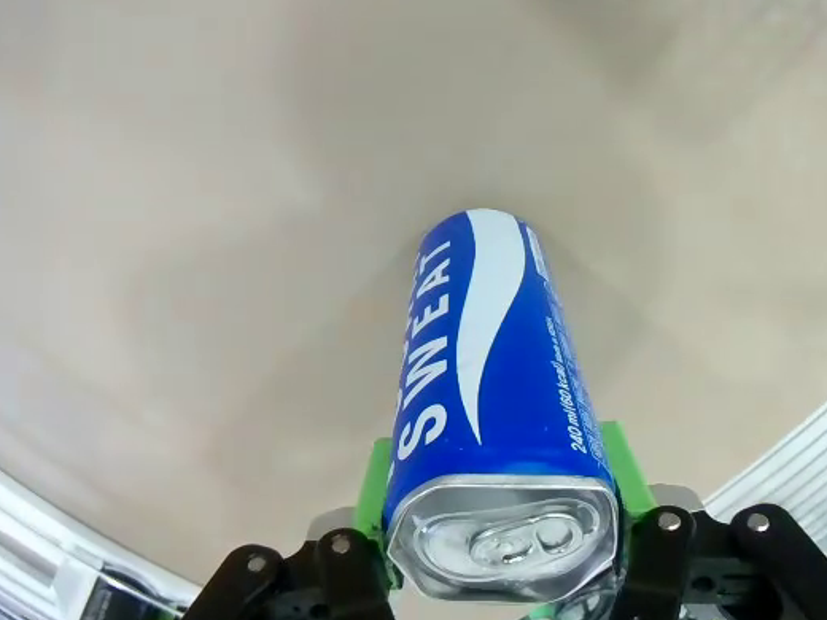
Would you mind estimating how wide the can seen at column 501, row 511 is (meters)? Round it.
0.04 metres

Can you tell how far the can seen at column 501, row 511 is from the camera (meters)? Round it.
0.10 metres

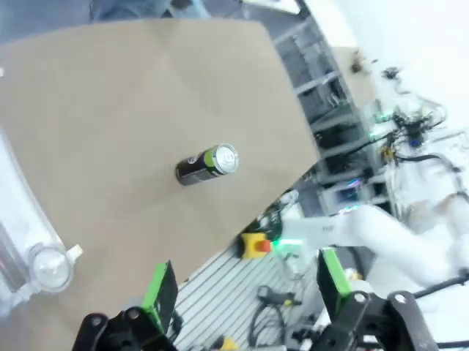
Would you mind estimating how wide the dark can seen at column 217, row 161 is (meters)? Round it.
0.05 metres

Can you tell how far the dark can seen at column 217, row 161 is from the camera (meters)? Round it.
0.47 metres

